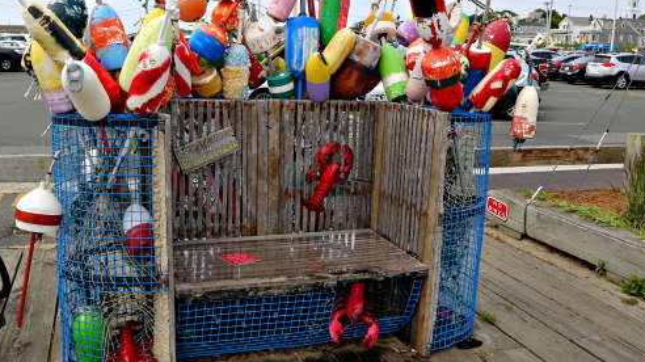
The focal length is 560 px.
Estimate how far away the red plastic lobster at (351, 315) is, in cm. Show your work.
Edges: (363, 283), (363, 346)
Actual size ≈ 34.4 cm
Apparent size = 346 - 283 = 63 px
Depth = focal length × actual size / apparent size = 560 × 34.4 / 63 = 305.8 cm
